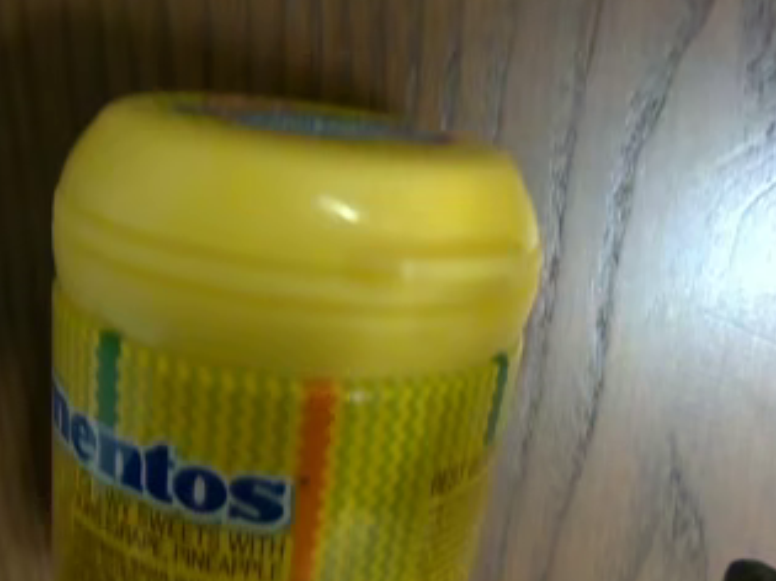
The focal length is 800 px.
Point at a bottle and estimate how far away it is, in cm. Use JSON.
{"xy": [277, 436], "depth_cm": 7.8}
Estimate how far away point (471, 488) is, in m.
0.094
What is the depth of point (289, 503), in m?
0.081
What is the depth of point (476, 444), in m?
0.090
